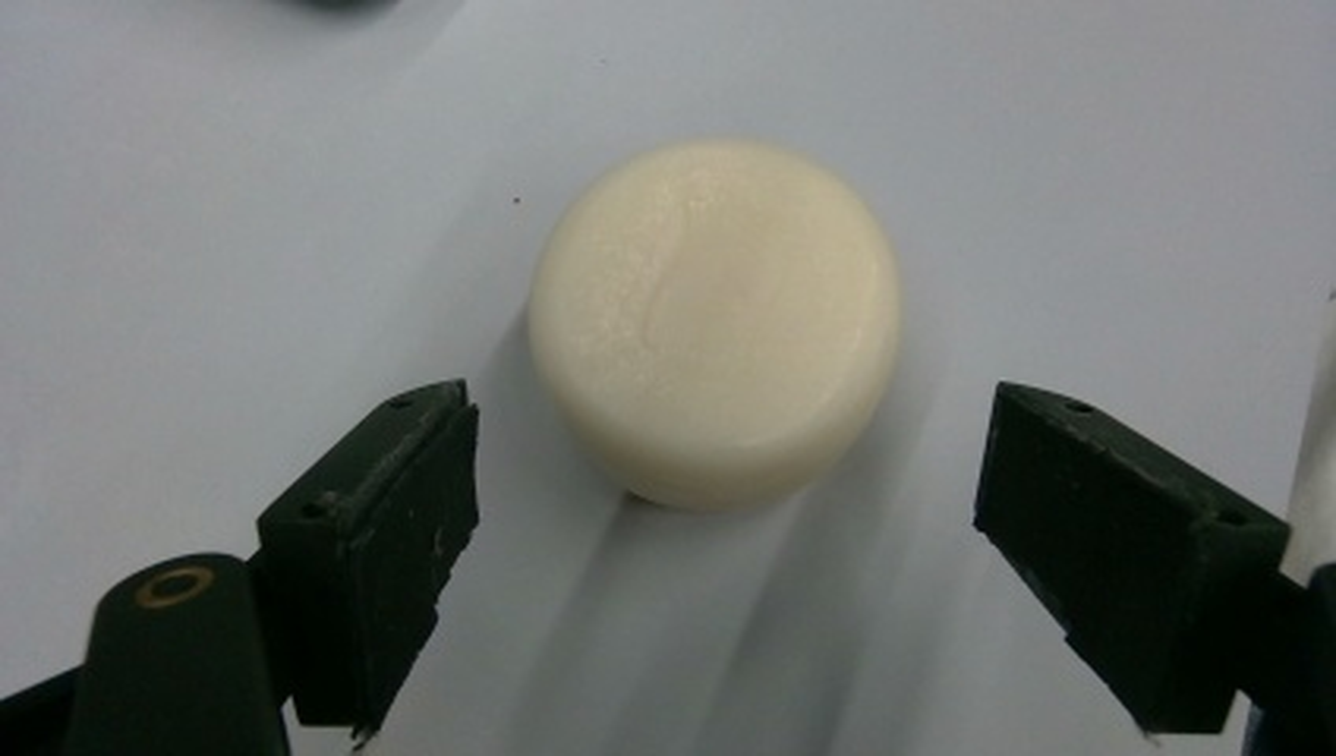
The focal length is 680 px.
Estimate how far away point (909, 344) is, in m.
0.145
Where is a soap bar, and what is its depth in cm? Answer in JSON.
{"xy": [716, 316], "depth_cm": 11.1}
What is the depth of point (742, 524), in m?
0.134
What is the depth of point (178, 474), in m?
0.143
